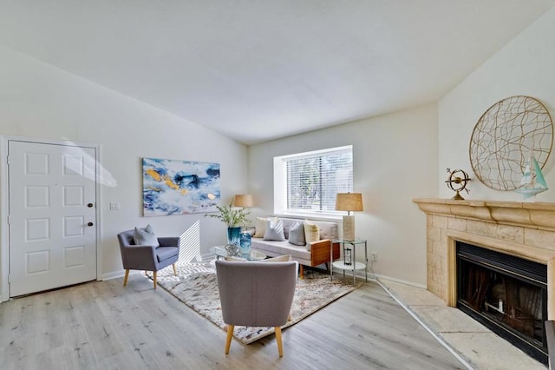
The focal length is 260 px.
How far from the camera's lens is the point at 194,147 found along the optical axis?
16.8ft

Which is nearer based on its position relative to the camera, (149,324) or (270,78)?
(149,324)

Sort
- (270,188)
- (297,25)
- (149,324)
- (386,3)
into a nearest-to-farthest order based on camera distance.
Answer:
1. (386,3)
2. (297,25)
3. (149,324)
4. (270,188)

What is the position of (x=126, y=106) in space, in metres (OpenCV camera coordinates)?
(-2.54, -1.32, 4.29)

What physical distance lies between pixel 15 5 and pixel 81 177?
219 cm

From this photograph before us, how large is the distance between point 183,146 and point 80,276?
8.72 ft

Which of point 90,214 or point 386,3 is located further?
point 90,214

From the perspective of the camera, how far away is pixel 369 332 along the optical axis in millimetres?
2467

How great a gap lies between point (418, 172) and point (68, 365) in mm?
4185

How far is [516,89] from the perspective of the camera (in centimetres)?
222

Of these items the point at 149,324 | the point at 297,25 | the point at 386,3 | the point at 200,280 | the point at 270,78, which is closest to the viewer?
the point at 386,3

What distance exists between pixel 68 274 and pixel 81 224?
738 millimetres

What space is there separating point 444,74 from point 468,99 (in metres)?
0.40

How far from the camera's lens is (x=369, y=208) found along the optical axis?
396cm

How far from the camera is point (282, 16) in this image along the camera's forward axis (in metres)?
2.18

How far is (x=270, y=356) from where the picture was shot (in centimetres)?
212

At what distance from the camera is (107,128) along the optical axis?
4125 mm

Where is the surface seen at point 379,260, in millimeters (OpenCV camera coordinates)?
(1529, 1125, 3842)

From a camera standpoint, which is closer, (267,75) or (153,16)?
(153,16)

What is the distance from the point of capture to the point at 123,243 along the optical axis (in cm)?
370

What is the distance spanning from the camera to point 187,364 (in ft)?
6.68

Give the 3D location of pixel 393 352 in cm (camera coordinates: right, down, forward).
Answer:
(98, 141, 216)

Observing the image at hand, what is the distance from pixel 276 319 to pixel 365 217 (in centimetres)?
240
